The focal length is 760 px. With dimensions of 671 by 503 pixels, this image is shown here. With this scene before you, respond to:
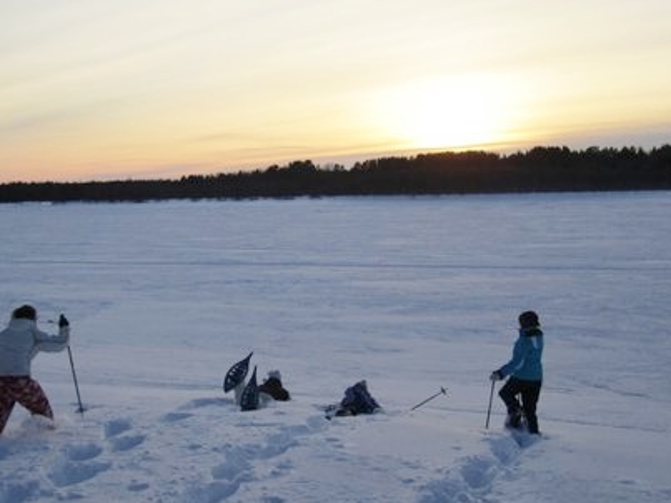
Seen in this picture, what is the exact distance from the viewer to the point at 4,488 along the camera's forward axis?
5215mm

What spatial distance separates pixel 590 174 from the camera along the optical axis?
7309cm

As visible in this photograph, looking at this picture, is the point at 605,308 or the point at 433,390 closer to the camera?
the point at 433,390

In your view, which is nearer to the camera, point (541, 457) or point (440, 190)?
point (541, 457)

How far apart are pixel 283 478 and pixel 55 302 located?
43.2ft

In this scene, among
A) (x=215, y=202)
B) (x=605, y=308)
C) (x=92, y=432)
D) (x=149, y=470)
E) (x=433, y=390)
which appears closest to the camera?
(x=149, y=470)

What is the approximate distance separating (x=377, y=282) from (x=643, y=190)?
151 ft

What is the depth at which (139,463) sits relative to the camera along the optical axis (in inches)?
227

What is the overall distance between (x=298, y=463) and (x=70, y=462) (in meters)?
1.76

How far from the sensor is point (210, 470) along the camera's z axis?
5.61 meters

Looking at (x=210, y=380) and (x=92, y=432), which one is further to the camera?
(x=210, y=380)

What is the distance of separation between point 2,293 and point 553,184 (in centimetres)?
5740

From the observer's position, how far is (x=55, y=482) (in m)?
5.46

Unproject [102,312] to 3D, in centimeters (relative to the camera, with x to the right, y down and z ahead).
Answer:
(-493, 129, 1588)

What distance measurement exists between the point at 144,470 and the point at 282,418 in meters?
1.68

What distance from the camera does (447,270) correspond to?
67.9 ft

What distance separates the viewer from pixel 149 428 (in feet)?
22.0

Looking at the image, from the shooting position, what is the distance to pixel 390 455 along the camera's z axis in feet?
19.7

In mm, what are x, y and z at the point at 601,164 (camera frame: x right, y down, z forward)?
(27455, -9137, 81642)

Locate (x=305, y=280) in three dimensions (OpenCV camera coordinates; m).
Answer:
(-0.78, 0.74, 19.63)

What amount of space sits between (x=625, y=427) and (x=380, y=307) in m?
8.02

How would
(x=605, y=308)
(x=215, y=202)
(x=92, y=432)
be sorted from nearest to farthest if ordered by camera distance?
1. (x=92, y=432)
2. (x=605, y=308)
3. (x=215, y=202)

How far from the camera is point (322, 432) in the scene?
21.7 ft
